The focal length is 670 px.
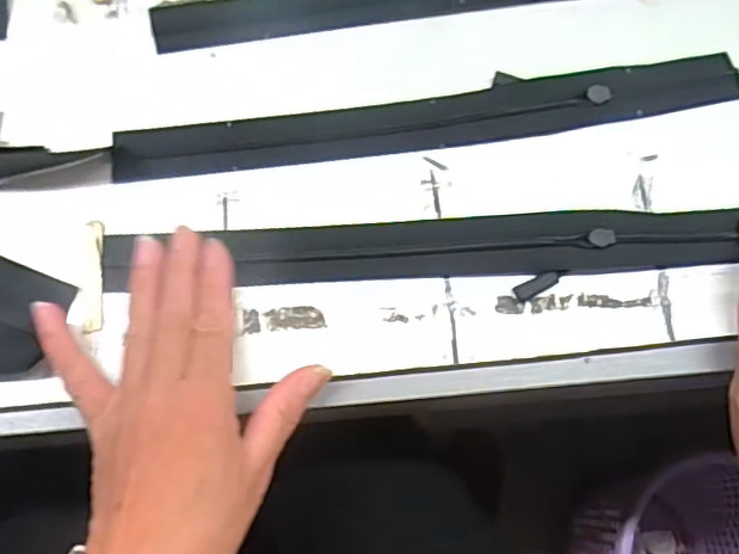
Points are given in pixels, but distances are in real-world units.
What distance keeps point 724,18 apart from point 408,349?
0.41 m

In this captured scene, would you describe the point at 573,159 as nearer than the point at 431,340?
No

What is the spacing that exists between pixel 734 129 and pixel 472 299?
35.7 cm

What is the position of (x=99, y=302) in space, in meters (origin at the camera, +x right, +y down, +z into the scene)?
(-0.138, 0.013, 0.335)

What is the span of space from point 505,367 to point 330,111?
16.9 centimetres

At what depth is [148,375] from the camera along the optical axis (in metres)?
0.30

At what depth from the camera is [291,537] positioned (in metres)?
0.45

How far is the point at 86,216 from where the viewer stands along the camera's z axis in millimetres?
345

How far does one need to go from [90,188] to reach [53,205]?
21 millimetres

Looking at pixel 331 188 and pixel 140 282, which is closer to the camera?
pixel 140 282

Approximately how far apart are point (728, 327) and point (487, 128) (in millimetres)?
165

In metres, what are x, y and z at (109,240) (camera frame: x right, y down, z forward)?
(-0.136, -0.019, 0.342)

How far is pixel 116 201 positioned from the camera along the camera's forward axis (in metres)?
0.35

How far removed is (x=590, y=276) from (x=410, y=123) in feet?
0.42

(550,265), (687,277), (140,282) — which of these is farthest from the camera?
(687,277)

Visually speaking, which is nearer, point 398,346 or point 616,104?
point 398,346

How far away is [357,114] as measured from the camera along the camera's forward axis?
14.84 inches

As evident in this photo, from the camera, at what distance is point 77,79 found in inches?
14.46

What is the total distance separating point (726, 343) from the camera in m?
0.37

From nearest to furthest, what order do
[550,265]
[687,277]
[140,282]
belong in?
[140,282] → [550,265] → [687,277]

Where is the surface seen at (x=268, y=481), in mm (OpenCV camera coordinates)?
(-47, 95, 308)

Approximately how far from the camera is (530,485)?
3.236 ft

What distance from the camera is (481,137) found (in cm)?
38.1
